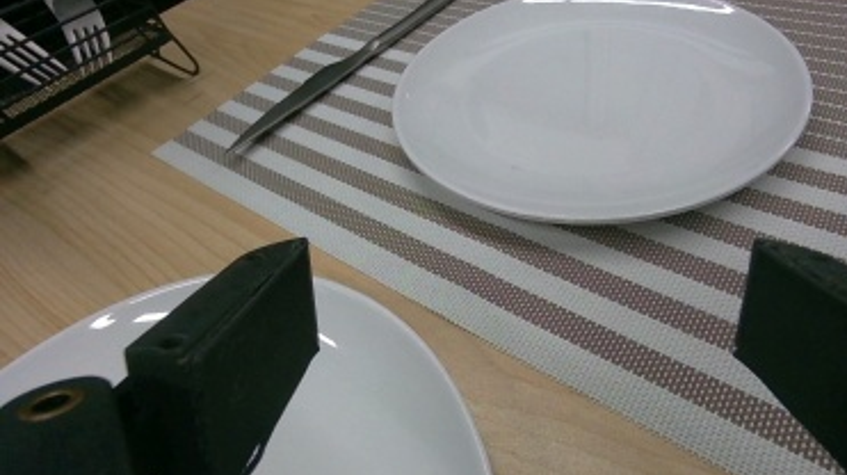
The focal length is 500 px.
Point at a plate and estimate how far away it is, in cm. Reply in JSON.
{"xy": [599, 97], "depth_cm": 26.0}
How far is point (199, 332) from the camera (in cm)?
6.3
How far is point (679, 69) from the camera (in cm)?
26.4
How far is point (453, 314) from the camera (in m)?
0.191
